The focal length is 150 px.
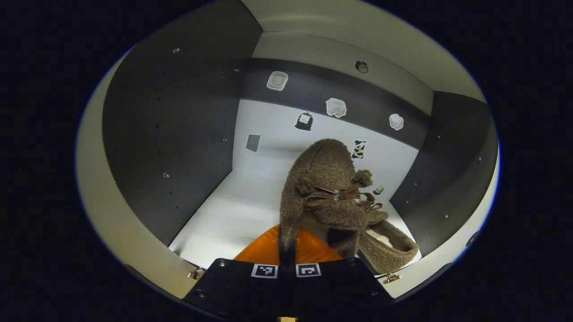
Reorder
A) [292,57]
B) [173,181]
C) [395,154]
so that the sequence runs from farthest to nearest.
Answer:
1. [395,154]
2. [292,57]
3. [173,181]

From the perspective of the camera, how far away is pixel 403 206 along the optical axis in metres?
0.29

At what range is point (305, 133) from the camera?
0.990 ft

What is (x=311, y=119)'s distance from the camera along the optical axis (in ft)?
0.94

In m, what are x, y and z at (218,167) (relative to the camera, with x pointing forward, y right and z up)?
(0.277, -0.142, -0.010)

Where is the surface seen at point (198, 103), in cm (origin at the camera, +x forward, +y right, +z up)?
(15.0, -11.6, 8.9)

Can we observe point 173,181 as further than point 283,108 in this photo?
No

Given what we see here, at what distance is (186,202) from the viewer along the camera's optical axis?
17.5cm

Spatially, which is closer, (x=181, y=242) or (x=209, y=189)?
(x=181, y=242)

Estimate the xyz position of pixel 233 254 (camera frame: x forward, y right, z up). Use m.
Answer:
(0.165, -0.080, -0.157)

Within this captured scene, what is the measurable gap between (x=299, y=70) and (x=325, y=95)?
7.9 cm

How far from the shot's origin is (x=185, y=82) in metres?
0.10

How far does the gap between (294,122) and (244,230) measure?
0.845 ft

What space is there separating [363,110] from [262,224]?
13.16 inches

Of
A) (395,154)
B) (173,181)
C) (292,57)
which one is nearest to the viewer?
(173,181)

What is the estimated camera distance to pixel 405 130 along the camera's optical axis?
265mm

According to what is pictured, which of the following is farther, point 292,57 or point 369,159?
point 369,159

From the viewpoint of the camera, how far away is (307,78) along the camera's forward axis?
9.48 inches

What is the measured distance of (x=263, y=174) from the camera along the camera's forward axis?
0.36 meters

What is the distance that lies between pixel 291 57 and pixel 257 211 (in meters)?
0.36

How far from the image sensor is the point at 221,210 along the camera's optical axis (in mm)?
236

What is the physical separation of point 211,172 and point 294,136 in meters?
0.19

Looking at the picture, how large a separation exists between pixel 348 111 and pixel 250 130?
222 millimetres
